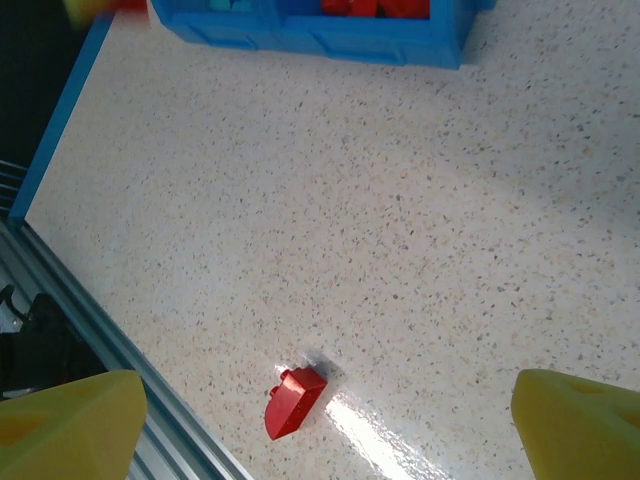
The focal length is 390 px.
Prompt: From the fingertips, how far forward (along the gripper axis) is the loose red brick at <294, 402>? Use centimeters. Reply in plain English.
Response: Looks like 13.1 centimetres.

Prompt: Do we move right or left to line up with the loose red brick at <294, 402>? Reply in plain English.
Response: Left, no doubt.

Prompt: From the gripper's perspective, how far above or below its aim is the loose red brick at <294, 402>? Use centimeters. Reply in plain English.
Response: You need 15.2 centimetres down.

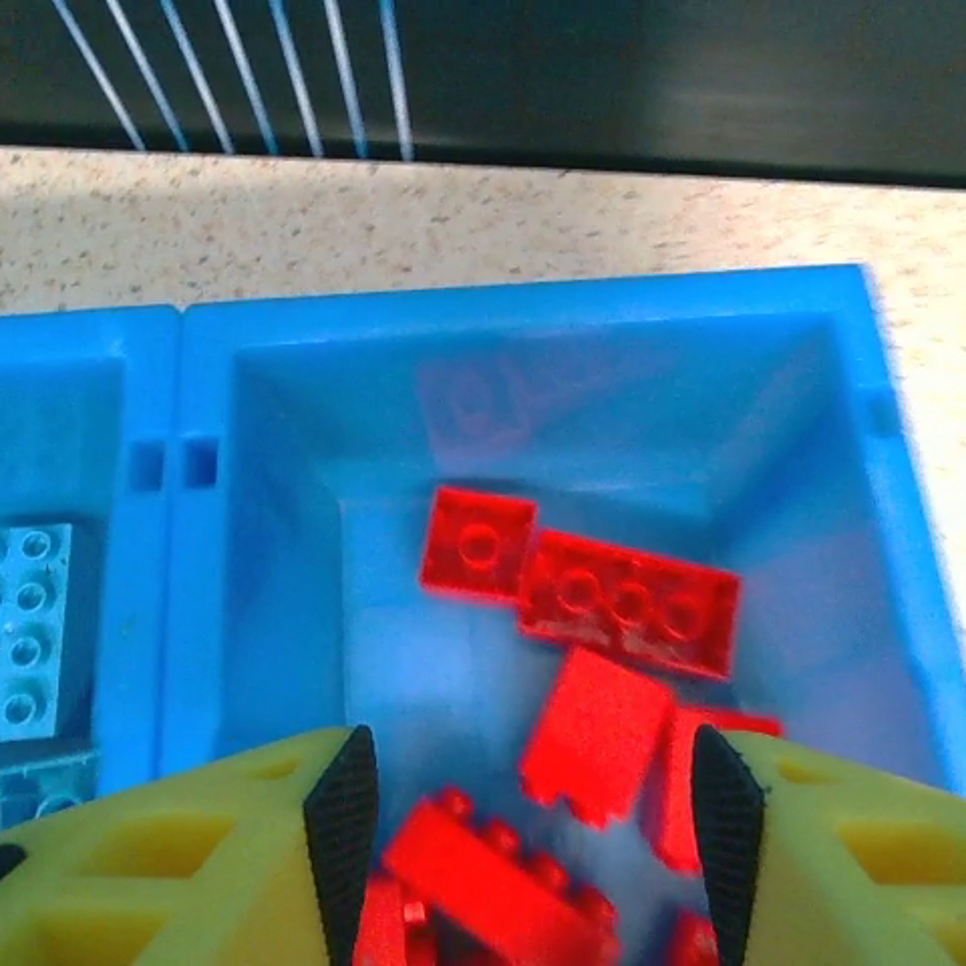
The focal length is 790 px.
Prompt: From the fingertips, how far forward (along the gripper axis) is the shallow blue plastic tray at <906, 542>? Use centimeters. Reply in plain English.
Response: Looks like 6.8 centimetres.

Prompt: Do we move right or left to line up with the shallow blue plastic tray at <906, 542>? Reply in plain English.
Response: Right, no doubt.

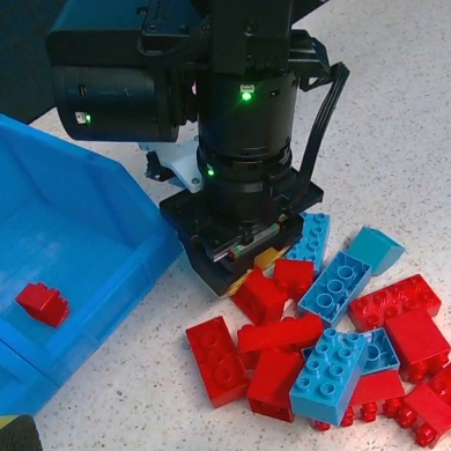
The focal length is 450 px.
Prompt: From the fingertips, how far forward (along the gripper axis) is the green lamp at <248, 95>? Use centimeters. Reply in plain English.
Response: Looks like 17.8 centimetres.

